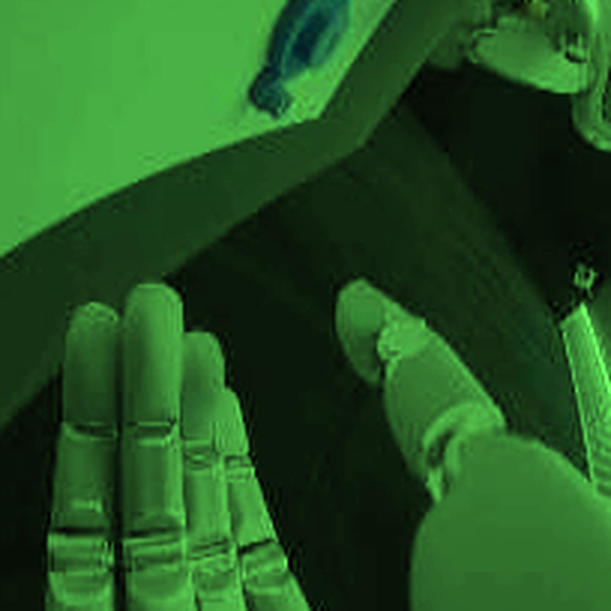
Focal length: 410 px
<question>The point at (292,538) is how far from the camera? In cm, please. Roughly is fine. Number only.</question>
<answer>57</answer>
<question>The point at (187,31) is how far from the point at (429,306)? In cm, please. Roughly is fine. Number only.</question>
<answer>107</answer>
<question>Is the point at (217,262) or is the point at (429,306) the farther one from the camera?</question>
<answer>point at (429,306)</answer>
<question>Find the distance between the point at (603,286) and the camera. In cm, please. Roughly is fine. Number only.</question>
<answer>191</answer>
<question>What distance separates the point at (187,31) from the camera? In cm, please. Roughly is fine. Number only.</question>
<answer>15</answer>
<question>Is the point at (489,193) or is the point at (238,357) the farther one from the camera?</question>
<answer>point at (489,193)</answer>
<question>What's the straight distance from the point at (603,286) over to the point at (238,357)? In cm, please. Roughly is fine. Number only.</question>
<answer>216</answer>
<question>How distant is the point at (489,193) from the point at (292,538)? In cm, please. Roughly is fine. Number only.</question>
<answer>185</answer>
